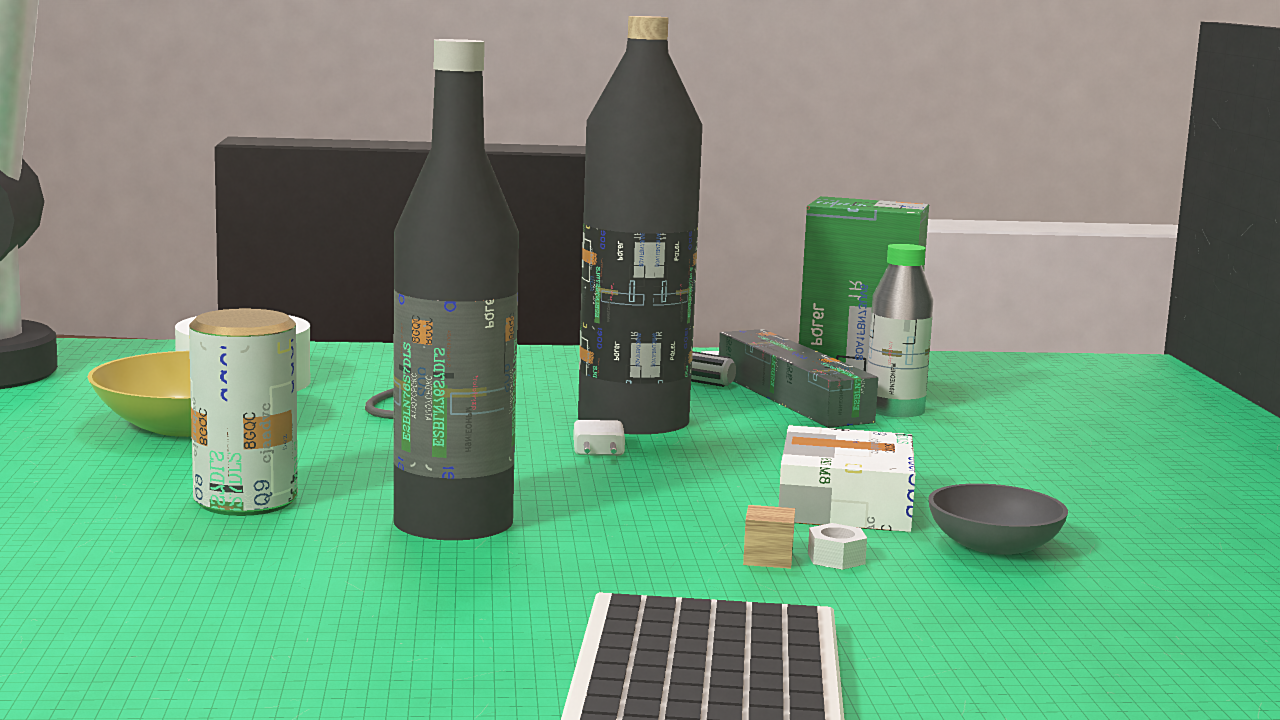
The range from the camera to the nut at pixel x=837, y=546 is 1.01 meters.
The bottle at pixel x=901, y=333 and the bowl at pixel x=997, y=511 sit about 0.28 meters from each other.
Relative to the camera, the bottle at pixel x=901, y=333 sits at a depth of 1.35 meters.
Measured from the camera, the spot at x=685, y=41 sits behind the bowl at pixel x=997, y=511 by 3.00 meters.
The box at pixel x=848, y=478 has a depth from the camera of 1.08 meters.
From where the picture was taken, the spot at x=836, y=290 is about 1.44 meters away.
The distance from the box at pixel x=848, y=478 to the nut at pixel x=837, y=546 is 0.08 meters.
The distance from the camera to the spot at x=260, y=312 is 1.09 meters.
